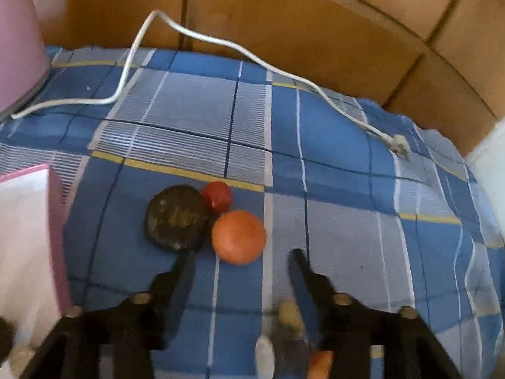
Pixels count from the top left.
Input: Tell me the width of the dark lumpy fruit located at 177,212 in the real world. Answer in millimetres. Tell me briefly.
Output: About 44 millimeters.
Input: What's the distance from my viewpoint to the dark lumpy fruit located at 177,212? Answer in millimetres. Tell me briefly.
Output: Estimated at 157 millimeters.
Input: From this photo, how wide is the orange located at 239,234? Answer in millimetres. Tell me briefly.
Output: Something like 37 millimeters.
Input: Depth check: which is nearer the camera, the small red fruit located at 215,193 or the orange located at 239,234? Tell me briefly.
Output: The orange is closer to the camera.
